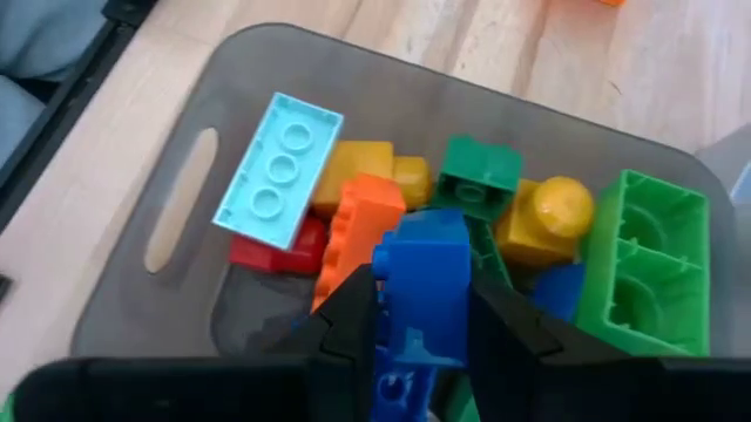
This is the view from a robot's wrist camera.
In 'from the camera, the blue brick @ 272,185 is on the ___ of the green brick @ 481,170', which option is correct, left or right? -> left
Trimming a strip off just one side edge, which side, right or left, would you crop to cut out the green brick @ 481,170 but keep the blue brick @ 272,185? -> right
